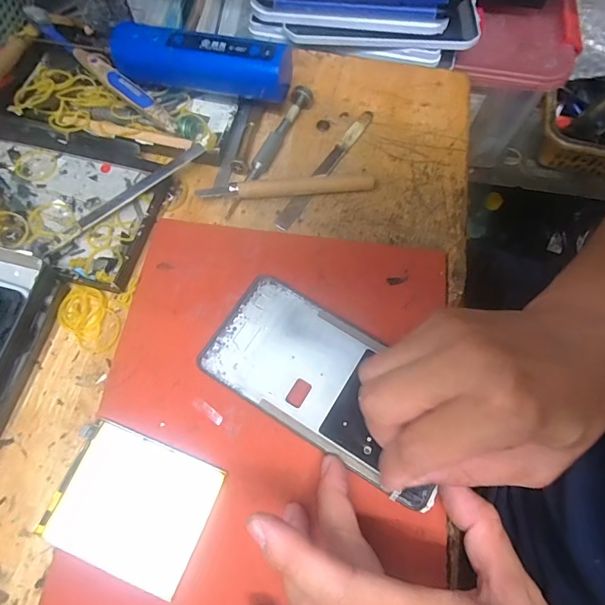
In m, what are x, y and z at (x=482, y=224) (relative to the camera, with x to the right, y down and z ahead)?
(0.369, -0.160, 0.859)

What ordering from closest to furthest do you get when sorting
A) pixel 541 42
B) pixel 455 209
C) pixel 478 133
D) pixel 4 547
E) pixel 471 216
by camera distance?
pixel 4 547
pixel 455 209
pixel 541 42
pixel 478 133
pixel 471 216

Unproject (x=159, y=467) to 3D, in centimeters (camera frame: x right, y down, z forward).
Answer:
(-8.0, 9.2, 24.0)

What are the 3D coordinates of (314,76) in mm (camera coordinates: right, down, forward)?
(10, -194, 359)

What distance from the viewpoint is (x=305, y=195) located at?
31.0 cm

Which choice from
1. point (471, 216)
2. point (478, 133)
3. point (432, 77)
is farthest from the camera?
point (471, 216)

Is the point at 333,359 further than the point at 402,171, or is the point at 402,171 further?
the point at 402,171

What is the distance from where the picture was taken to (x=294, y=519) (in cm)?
22.1

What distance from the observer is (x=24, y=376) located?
0.863 ft

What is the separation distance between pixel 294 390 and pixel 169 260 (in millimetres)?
123

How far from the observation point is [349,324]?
0.27 m

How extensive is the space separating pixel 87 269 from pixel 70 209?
1.99 inches

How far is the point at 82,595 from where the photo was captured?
0.723 ft

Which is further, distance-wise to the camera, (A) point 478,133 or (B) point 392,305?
(A) point 478,133

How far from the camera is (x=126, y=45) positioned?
0.31 m

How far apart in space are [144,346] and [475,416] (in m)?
0.19

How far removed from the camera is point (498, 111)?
45.2cm

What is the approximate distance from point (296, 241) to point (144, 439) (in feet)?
0.52

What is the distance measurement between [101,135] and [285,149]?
136 mm

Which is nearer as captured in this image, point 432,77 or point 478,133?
point 432,77

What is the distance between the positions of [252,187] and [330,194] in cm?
5.8

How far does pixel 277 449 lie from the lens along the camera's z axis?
247 mm

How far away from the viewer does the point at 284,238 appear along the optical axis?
299mm
